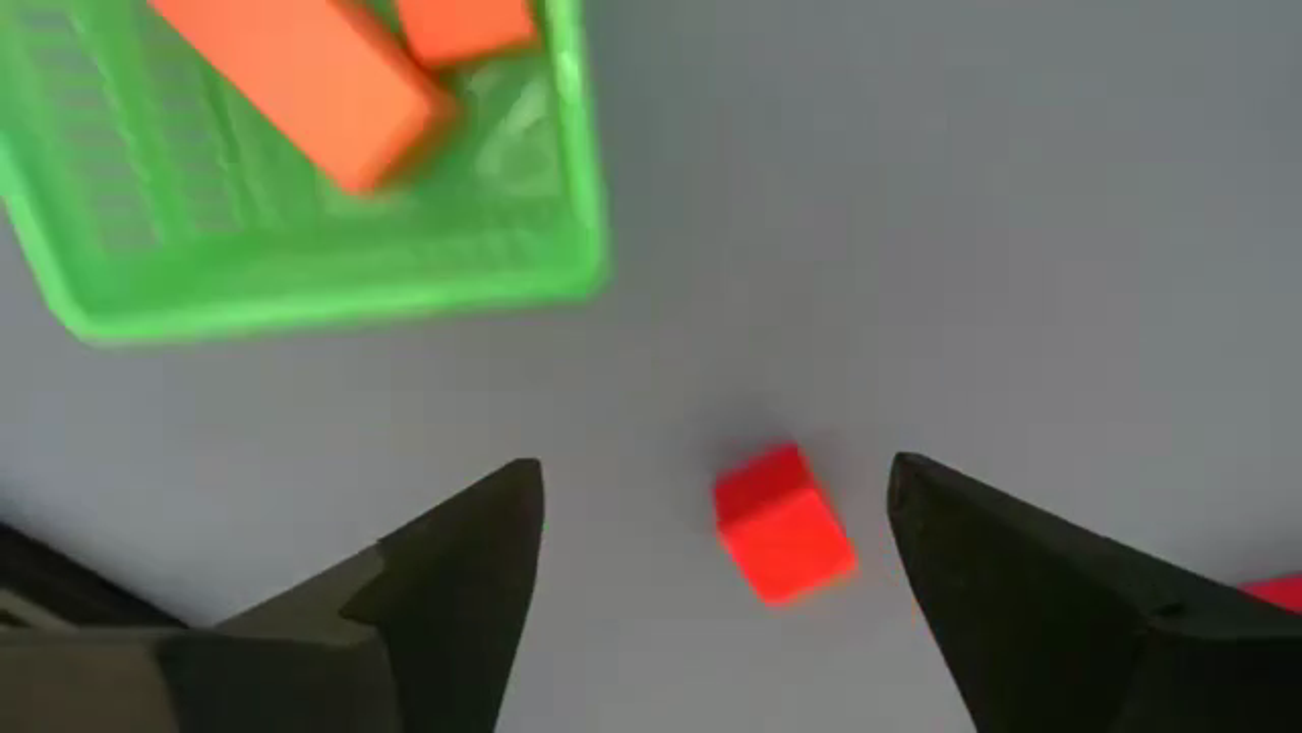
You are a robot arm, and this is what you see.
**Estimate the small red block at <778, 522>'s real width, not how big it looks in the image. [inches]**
approx. 1.3 inches

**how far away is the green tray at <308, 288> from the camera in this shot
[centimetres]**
approx. 14.4 centimetres

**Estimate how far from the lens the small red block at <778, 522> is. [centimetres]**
approx. 18.8 centimetres

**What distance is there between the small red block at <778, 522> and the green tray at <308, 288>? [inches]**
approx. 5.3 inches

